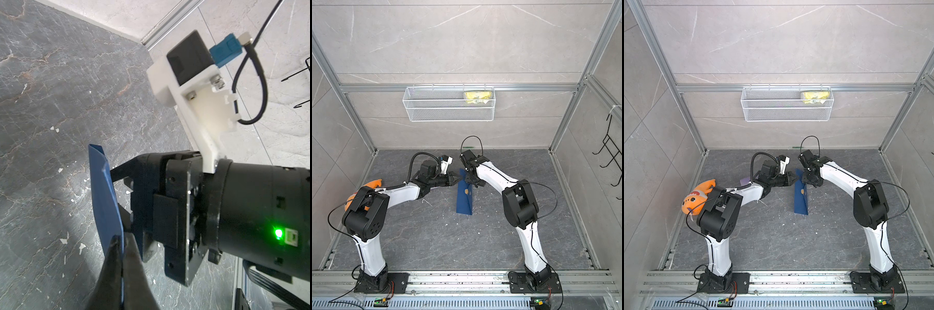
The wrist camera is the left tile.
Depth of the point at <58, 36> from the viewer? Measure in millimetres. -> 264 mm
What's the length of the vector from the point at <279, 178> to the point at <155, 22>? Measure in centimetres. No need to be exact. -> 62 cm
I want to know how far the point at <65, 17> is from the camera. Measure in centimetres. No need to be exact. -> 29 cm
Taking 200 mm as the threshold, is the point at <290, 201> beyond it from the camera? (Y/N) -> N
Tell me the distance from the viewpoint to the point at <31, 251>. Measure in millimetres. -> 151 mm
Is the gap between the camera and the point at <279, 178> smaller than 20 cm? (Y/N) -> Y
